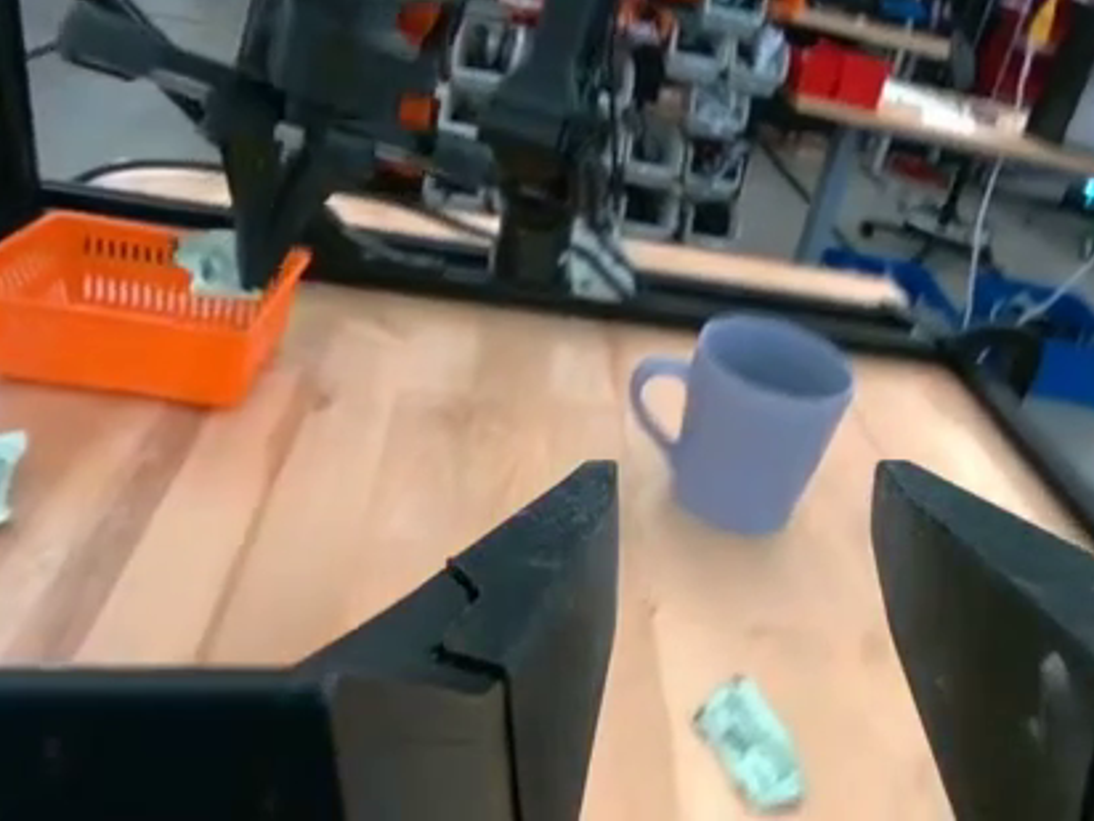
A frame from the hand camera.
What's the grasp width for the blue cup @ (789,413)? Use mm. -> 109 millimeters
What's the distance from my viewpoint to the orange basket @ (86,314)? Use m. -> 0.426 meters
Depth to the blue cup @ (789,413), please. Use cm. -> 43.4 centimeters
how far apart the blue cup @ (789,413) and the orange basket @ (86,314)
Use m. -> 0.356 meters
